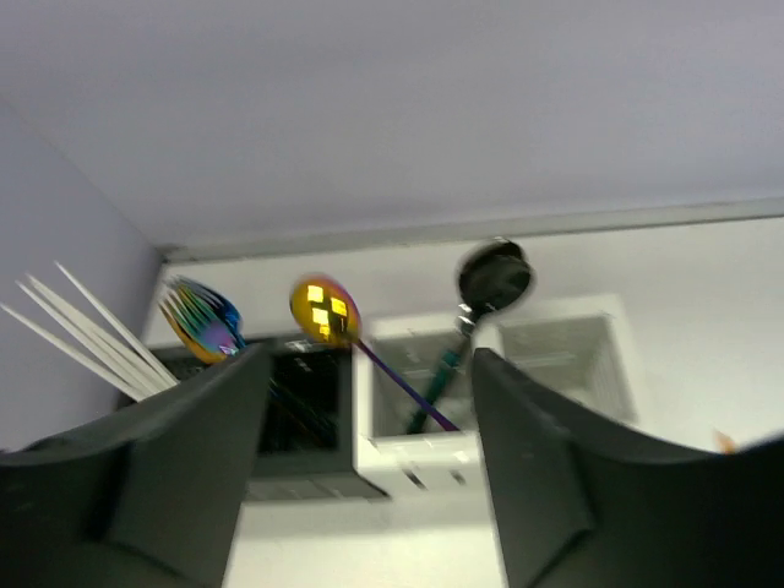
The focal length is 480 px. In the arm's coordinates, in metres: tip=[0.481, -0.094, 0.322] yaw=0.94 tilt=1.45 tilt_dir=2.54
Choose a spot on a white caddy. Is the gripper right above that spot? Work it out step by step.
White caddy: at (417, 459)
Going straight down, the gripper lands at: (443, 513)
Offset right in the picture: about -0.006 m
Offset up in the picture: about 0.012 m
Picture right, in the arm's axes = (cos(yaw), sin(yaw)) = (cos(0.94), sin(0.94)) = (0.590, 0.808)
Picture up, in the arm's axes = (-sin(yaw), cos(yaw)) = (-0.808, 0.590)
Move = offset right * picture right + offset up * picture up = -0.006 * (0.590, 0.808) + 0.012 * (-0.808, 0.590) = (-0.013, 0.002) m
Target = tip + move = (0.481, -0.094) + (-0.013, 0.002) = (0.468, -0.092) m
Distance to move = sqrt((-0.013)^2 + 0.002^2) = 0.013 m
Lined up (within 0.02 m)? 0.013 < 0.02, so yes
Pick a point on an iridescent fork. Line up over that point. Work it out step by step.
Iridescent fork: at (202, 321)
Going straight down, the gripper lands at: (443, 513)
Offset right in the picture: about -0.149 m
Offset up in the picture: about 0.101 m
Picture right, in the arm's axes = (cos(yaw), sin(yaw)) = (cos(0.94), sin(0.94)) = (0.590, 0.808)
Picture up, in the arm's axes = (-sin(yaw), cos(yaw)) = (-0.808, 0.590)
Move = offset right * picture right + offset up * picture up = -0.149 * (0.590, 0.808) + 0.101 * (-0.808, 0.590) = (-0.170, -0.061) m
Target = tip + move = (0.481, -0.094) + (-0.170, -0.061) = (0.311, -0.155) m
Distance to move = sqrt((-0.170)^2 + (-0.061)^2) = 0.181 m
Lined up already (within 0.02 m)? 0.181 >= 0.02, so no
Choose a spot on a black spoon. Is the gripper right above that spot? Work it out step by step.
Black spoon: at (494, 276)
Going straight down, the gripper lands at: (443, 513)
Offset right in the picture: about 0.052 m
Offset up in the picture: about 0.106 m
Picture right, in the arm's axes = (cos(yaw), sin(yaw)) = (cos(0.94), sin(0.94)) = (0.590, 0.808)
Picture up, in the arm's axes = (-sin(yaw), cos(yaw)) = (-0.808, 0.590)
Move = offset right * picture right + offset up * picture up = 0.052 * (0.590, 0.808) + 0.106 * (-0.808, 0.590) = (-0.055, 0.105) m
Target = tip + move = (0.481, -0.094) + (-0.055, 0.105) = (0.426, 0.011) m
Distance to move = sqrt((-0.055)^2 + 0.105^2) = 0.119 m
Lined up (within 0.02 m)? 0.119 >= 0.02, so no
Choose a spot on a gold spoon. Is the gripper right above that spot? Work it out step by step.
Gold spoon: at (324, 309)
Going straight down, the gripper lands at: (443, 513)
Offset right in the picture: about -0.055 m
Offset up in the picture: about 0.090 m
Picture right, in the arm's axes = (cos(yaw), sin(yaw)) = (cos(0.94), sin(0.94)) = (0.590, 0.808)
Picture up, in the arm's axes = (-sin(yaw), cos(yaw)) = (-0.808, 0.590)
Move = offset right * picture right + offset up * picture up = -0.055 * (0.590, 0.808) + 0.090 * (-0.808, 0.590) = (-0.105, 0.009) m
Target = tip + move = (0.481, -0.094) + (-0.105, 0.009) = (0.376, -0.085) m
Distance to move = sqrt((-0.105)^2 + 0.009^2) = 0.105 m
Lined up (within 0.02 m)? 0.105 >= 0.02, so no
